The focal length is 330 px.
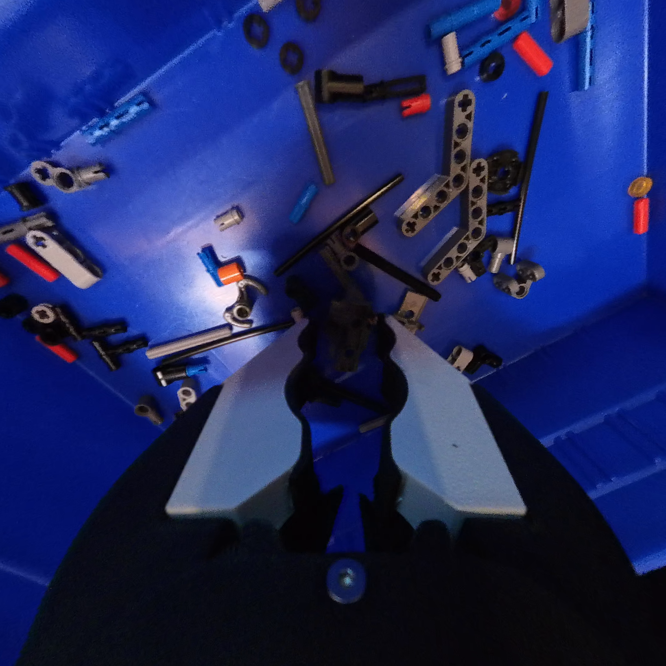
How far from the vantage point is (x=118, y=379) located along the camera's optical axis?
16.2 centimetres

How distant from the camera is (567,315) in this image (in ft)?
0.57

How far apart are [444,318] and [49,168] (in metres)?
0.17

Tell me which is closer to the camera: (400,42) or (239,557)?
(239,557)

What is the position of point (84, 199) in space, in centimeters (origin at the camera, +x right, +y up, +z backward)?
(-8.9, 4.7, -12.6)

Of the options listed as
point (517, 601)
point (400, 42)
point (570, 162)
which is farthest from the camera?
point (570, 162)

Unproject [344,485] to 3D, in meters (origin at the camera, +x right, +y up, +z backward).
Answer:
(0.007, -0.086, -0.178)

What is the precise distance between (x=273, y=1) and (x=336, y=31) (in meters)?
0.02

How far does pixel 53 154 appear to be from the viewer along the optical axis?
0.394ft

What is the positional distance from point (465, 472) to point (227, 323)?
12.1 cm

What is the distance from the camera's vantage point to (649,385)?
0.456ft

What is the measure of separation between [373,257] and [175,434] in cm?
10.1

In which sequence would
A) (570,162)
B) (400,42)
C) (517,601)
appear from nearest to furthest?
1. (517,601)
2. (400,42)
3. (570,162)

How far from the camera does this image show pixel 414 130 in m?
0.13

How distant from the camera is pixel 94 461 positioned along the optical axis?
14.0cm

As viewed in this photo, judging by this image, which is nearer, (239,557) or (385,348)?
(239,557)

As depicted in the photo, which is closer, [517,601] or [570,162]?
[517,601]

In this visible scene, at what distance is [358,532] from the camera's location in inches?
6.13

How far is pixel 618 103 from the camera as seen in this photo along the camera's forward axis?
12.9 cm

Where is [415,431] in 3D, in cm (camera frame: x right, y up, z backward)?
(2.0, -2.4, -7.7)

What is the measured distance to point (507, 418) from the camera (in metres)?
0.08

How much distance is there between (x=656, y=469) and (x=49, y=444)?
0.769 feet

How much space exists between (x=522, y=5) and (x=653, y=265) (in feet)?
0.43
